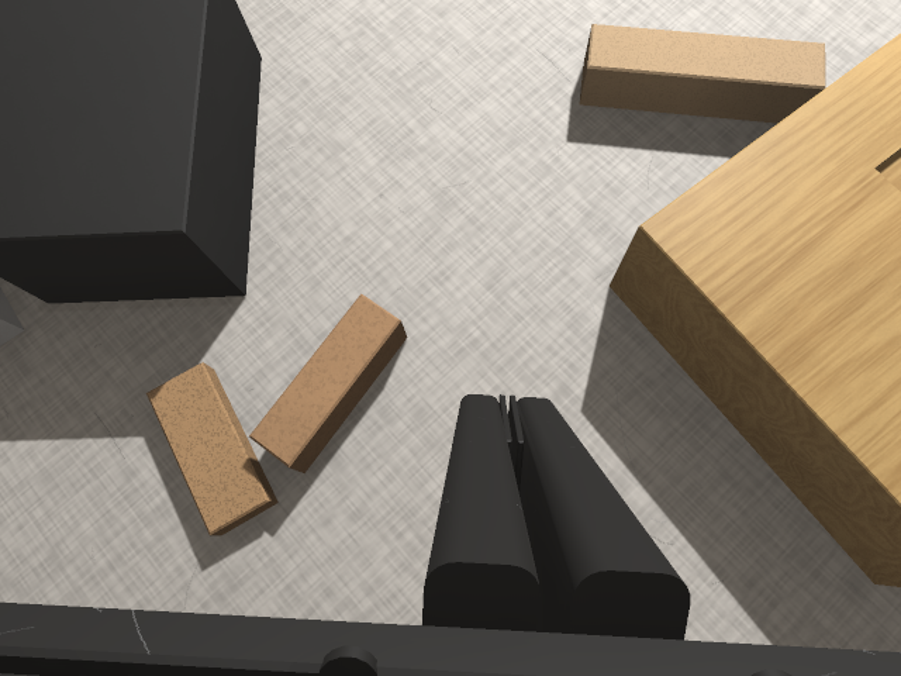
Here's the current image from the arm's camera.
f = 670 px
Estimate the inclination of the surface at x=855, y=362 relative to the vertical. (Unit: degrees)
~90°

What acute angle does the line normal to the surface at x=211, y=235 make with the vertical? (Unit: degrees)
~90°

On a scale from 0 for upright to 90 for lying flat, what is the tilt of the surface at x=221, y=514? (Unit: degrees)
~89°

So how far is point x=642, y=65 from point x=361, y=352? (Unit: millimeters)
~156 millimeters

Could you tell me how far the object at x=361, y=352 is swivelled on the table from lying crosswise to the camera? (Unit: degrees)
~54°

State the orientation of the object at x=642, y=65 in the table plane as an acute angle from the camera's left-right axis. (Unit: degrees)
~8°

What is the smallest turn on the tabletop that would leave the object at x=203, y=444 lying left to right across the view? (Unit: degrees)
~60°

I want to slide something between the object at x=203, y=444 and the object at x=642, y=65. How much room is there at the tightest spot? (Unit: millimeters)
~185 millimeters

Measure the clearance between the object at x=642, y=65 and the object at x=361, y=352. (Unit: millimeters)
~124 millimeters

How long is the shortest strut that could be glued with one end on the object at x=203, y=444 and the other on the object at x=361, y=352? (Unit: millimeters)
~5 millimeters

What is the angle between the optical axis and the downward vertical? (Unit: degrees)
~17°

